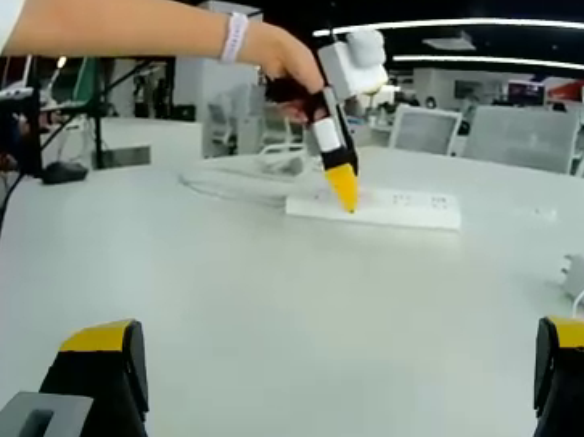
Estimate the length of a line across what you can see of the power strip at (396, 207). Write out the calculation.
True size ≈ 20.7 cm
Edges: (287, 199), (461, 213)
Size in the image = √((461 − 287)² + (213 − 199)²) = 175 px
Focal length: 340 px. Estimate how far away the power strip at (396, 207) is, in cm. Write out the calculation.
Depth = focal length × true size ÷ size in the image = 340 × 20.7 ÷ 175 = 40.2 cm
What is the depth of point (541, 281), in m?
0.248
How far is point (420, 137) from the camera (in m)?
1.995
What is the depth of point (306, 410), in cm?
12.6
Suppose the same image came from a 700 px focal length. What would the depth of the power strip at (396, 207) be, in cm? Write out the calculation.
Depth = focal length × true size ÷ size in the image = 700 × 20.7 ÷ 175 = 82.8 cm
